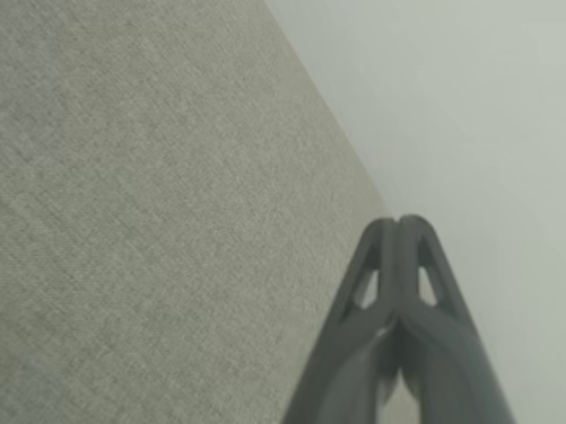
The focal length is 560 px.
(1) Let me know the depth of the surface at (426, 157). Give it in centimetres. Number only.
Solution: 64.7
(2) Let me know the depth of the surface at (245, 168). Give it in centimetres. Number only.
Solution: 29.1
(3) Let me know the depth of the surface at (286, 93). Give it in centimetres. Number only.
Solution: 36.2
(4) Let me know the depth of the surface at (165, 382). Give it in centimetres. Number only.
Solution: 21.1
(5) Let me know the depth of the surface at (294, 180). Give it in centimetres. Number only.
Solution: 32.6
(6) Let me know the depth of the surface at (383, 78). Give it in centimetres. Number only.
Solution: 60.5
